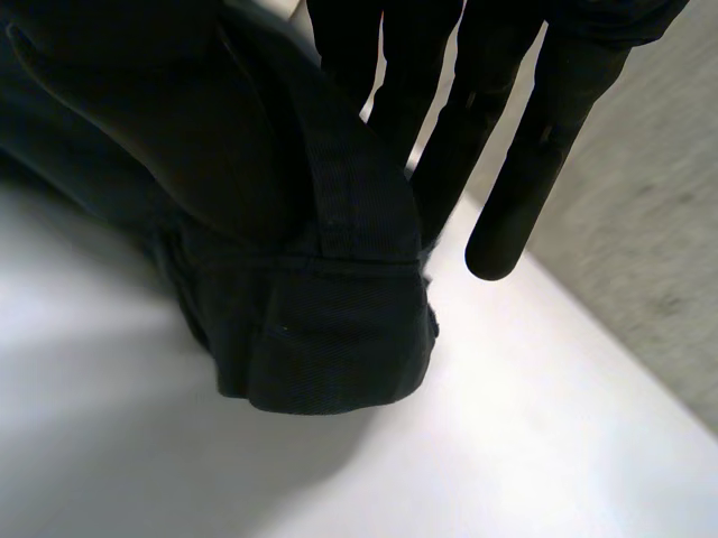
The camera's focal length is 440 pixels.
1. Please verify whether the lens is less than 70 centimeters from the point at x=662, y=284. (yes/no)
yes
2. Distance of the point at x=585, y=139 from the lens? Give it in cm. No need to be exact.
56
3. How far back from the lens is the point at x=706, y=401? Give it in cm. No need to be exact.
47
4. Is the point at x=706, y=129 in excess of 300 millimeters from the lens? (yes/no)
yes
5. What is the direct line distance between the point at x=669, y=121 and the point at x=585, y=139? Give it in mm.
89
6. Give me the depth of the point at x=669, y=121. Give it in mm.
492
